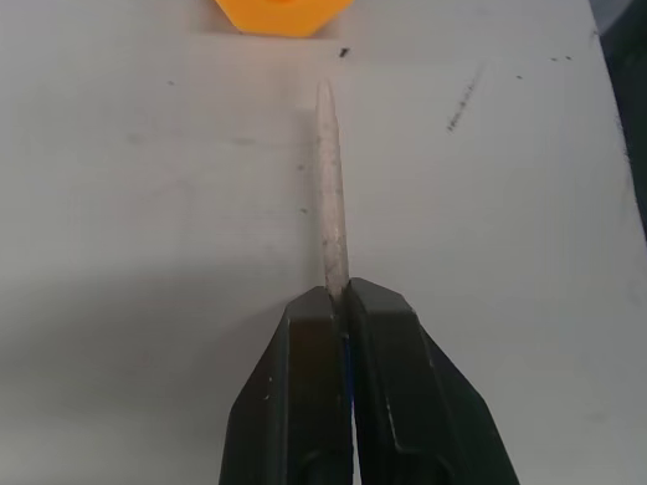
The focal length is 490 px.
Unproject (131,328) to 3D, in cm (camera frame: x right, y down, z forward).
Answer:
(-3.9, 1.7, 9.7)

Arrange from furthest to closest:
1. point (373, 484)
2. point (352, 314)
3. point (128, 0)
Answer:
point (128, 0), point (352, 314), point (373, 484)

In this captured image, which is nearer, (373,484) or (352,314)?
(373,484)

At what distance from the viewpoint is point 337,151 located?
0.111 m

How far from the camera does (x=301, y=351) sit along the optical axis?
0.070 m

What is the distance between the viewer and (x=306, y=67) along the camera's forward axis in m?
0.116

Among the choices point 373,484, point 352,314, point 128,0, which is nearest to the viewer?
point 373,484

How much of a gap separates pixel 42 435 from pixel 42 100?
0.070 m

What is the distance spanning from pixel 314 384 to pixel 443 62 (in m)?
0.091

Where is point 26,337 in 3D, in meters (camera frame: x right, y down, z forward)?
(-0.059, 0.019, 0.093)

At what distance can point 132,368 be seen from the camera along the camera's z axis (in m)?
0.094

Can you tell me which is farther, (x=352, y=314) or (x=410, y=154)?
(x=410, y=154)

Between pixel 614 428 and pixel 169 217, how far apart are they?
107 mm

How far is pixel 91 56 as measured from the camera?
0.107 m

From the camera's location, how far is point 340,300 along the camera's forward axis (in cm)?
10.1

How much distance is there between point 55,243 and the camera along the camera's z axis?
9.8cm

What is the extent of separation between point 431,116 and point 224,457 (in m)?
0.090

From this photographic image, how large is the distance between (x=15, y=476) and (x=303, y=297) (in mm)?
64

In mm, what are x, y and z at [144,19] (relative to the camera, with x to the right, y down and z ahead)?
(-41, -51, 111)

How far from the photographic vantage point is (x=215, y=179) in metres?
0.107

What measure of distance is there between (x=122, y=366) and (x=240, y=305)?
0.026 meters

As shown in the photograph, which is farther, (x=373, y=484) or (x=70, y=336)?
(x=70, y=336)

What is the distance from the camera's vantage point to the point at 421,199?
0.370 ft
